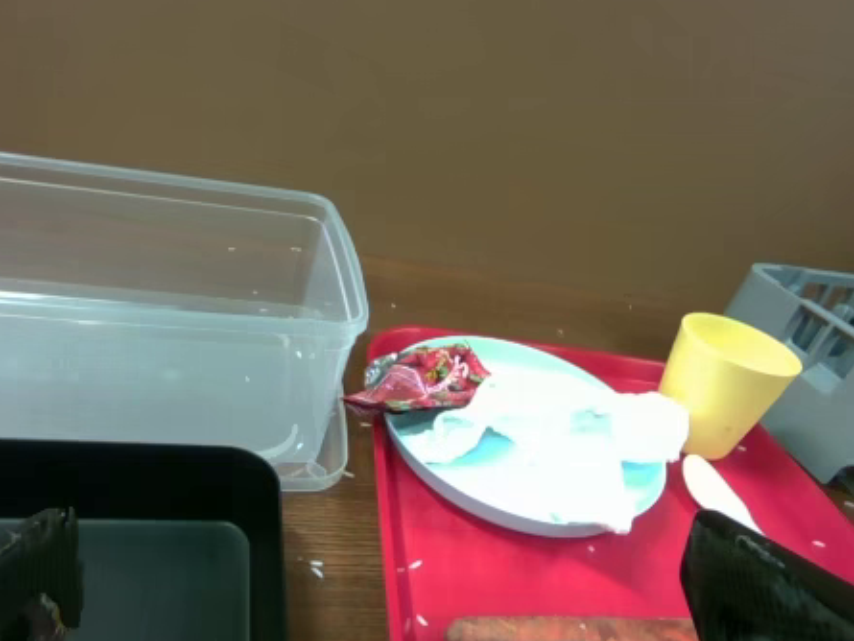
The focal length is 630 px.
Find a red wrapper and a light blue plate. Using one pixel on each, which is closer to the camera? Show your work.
Red wrapper: at (430, 377), depth ≈ 41.2 cm
Light blue plate: at (465, 480), depth ≈ 35.9 cm
Comparison: 35.9 < 41.2
Closer: light blue plate
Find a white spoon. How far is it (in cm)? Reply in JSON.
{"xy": [712, 492], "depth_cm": 38.9}
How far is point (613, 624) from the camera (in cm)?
27.1
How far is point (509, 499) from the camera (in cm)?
35.4
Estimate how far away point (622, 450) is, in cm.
38.5
